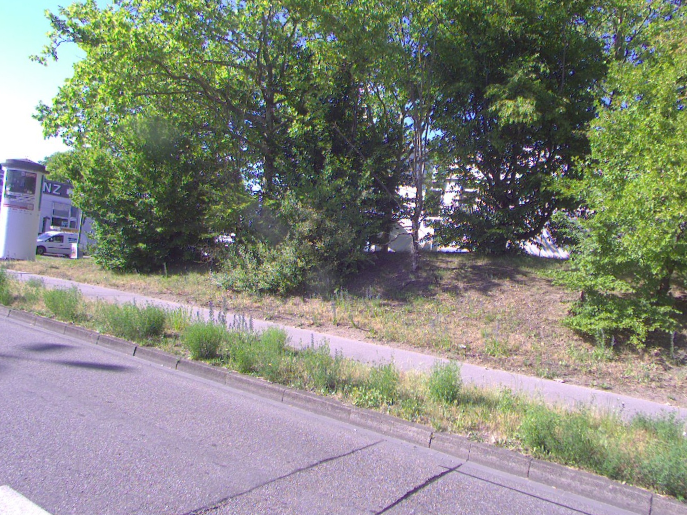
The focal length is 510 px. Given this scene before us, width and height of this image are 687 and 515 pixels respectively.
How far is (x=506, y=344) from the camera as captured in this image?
9.63 meters

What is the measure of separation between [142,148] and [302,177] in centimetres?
553

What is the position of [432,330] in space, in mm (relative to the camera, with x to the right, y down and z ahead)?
(1795, 1425, 10227)

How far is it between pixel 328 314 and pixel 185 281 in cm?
591

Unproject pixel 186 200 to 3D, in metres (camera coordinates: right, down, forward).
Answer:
(-5.40, -1.87, 18.34)

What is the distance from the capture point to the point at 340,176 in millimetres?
18778

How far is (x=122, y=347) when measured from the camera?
8206mm

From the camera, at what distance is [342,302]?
12.5m

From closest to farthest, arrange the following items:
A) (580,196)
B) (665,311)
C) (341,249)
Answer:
(665,311), (580,196), (341,249)

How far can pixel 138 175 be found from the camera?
16.5 metres

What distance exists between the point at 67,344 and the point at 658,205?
10420mm

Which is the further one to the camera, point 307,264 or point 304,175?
point 304,175

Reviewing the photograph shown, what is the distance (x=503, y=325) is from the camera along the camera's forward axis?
10843 mm

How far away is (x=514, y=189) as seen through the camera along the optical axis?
1438 centimetres

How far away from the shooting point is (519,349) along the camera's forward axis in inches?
382

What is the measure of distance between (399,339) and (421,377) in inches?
137

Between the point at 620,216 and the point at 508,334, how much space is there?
3081mm

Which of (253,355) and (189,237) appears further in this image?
(189,237)

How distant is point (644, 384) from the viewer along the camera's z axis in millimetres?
7949

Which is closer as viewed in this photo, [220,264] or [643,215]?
[643,215]

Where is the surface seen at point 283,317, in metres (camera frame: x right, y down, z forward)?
(-1.43, 1.39, 12.37)

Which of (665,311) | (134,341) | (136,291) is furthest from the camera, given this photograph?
(136,291)

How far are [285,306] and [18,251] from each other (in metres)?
14.8
